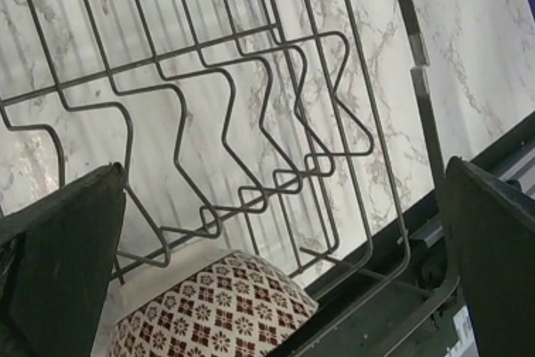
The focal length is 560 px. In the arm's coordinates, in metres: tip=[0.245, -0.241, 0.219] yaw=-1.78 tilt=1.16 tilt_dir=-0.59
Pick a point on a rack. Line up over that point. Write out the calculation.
Rack: pixel (101, 12)
Spot straight below the gripper: (48, 180)
Offset right in the picture ≈ 0.024 m
Offset up in the picture ≈ 0.101 m
Picture right, in the arm's axes = (cos(yaw), sin(yaw)) = (cos(-1.78), sin(-1.78)) = (-0.208, -0.978)
Picture up, in the arm's axes = (-sin(yaw), cos(yaw)) = (0.978, -0.208)
Move = offset right × picture right + offset up × picture up = 0.024 × (-0.208, -0.978) + 0.101 × (0.978, -0.208) = (0.094, -0.044) m
Goal = tip + move = (0.245, -0.241) + (0.094, -0.044) = (0.339, -0.285) m
Length of the move = √(0.094² + (-0.044)²) = 0.104 m
Already lined up (within 0.02 m)? 0.104 ≥ 0.02, so no
